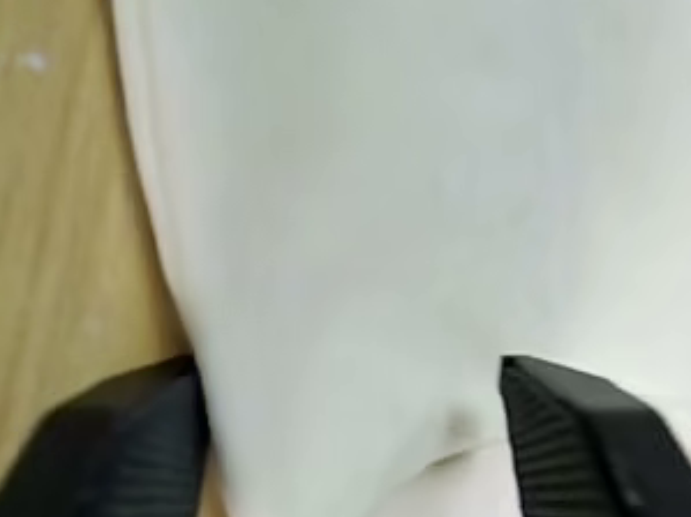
| depth to the spot at (x=232, y=407) (m) | 0.09 |
| depth to the spot at (x=114, y=206) (m) | 0.09 |
| depth to the spot at (x=636, y=455) (m) | 0.07 |
| depth to the spot at (x=431, y=375) (m) | 0.11 |
